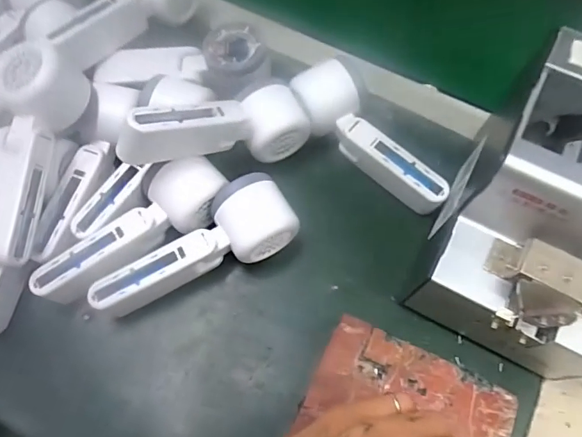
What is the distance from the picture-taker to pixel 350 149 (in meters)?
0.407

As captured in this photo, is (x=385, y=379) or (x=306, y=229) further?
(x=306, y=229)

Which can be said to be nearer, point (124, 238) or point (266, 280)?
point (124, 238)

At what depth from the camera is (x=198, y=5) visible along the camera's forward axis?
1.566 feet

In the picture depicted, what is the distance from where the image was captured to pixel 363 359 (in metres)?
0.323

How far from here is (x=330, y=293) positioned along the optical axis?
1.254 feet

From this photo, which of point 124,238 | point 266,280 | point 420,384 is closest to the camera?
point 420,384

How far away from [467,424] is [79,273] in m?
0.295

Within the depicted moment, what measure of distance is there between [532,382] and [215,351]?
24.5 centimetres

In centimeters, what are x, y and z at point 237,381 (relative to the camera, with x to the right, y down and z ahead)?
(-4.1, 12.6, 35.2)

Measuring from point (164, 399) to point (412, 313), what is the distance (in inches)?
8.12

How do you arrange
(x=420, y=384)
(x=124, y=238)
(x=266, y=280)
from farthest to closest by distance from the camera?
(x=266, y=280) > (x=124, y=238) > (x=420, y=384)

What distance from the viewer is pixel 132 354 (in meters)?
0.360

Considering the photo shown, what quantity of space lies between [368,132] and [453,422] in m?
0.228

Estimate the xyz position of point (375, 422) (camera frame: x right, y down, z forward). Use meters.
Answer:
(0.047, 0.114, 0.258)

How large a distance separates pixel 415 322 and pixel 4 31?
45.5cm

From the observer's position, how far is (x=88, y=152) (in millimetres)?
371

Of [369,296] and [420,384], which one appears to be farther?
[369,296]

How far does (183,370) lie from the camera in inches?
13.96

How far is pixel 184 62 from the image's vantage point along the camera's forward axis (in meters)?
0.428

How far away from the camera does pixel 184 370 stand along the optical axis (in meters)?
0.354

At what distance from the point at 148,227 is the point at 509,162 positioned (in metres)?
0.254

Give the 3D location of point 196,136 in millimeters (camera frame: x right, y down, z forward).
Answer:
(-72, -63, 351)
